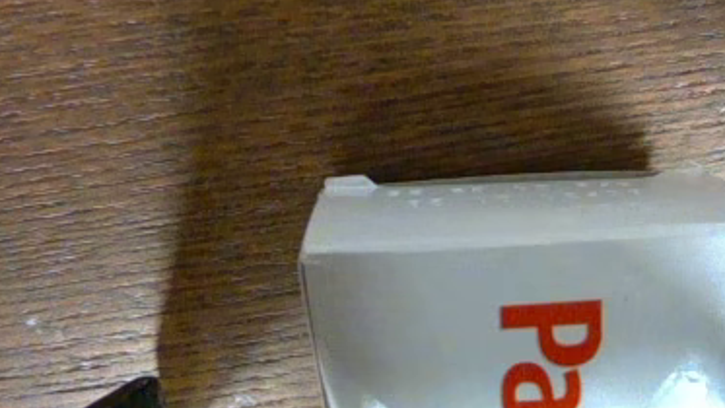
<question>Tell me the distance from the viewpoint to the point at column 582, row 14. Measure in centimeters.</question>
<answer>7.9</answer>
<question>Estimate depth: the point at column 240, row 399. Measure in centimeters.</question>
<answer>10.5</answer>
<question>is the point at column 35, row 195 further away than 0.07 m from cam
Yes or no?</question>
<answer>yes</answer>
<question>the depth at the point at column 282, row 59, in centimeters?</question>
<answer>8.5</answer>
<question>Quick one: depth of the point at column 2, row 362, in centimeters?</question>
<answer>10.6</answer>
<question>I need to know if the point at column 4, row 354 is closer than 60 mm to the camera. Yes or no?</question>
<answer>no</answer>
